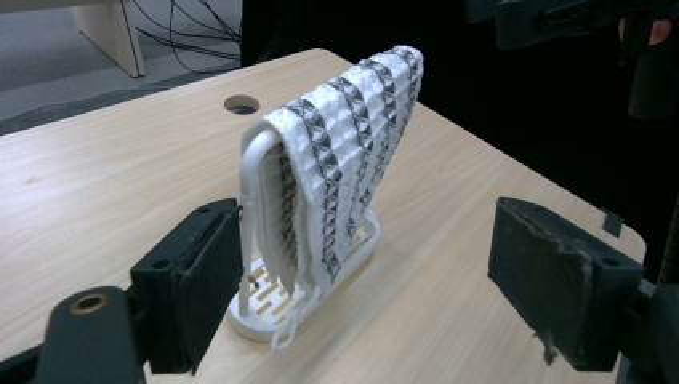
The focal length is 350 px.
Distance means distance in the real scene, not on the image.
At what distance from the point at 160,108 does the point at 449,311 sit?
420 mm

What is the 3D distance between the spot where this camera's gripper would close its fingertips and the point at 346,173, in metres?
0.071

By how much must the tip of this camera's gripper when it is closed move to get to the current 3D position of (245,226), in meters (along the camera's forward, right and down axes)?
(0.060, -0.057, 0.011)

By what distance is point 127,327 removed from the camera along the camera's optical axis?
51 millimetres

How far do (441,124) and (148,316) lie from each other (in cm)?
54.8

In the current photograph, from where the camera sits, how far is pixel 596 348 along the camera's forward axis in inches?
2.59

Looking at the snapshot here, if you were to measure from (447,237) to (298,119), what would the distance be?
289mm

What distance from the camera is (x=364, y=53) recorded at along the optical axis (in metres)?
1.286

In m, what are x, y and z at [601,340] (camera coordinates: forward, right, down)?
(0.065, 0.050, 0.028)

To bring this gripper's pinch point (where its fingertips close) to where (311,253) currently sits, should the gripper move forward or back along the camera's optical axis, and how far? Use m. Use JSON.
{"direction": "forward", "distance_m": 0.077}

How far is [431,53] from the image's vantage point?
3.588 feet

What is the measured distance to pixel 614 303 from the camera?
6.3 cm

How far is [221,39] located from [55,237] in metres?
1.890

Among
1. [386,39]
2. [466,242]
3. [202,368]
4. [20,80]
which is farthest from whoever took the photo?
[20,80]

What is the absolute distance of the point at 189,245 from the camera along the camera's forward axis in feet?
0.221

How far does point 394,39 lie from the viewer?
3.834 ft

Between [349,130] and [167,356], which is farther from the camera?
[349,130]

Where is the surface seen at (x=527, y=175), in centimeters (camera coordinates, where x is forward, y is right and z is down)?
(50.1, 27.5, -2.3)

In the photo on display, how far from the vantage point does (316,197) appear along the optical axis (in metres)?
0.164

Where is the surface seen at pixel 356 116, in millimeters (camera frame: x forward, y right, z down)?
(179, 10, -39)

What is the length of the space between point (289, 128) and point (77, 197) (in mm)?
297

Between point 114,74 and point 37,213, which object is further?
point 114,74

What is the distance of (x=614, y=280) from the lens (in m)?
0.062

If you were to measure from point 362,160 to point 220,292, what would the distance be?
130mm

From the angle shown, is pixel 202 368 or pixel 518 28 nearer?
pixel 518 28

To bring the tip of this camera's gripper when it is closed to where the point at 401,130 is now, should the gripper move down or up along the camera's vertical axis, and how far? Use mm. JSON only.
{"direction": "up", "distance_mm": 49}

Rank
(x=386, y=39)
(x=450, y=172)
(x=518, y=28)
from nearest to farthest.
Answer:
(x=518, y=28), (x=450, y=172), (x=386, y=39)
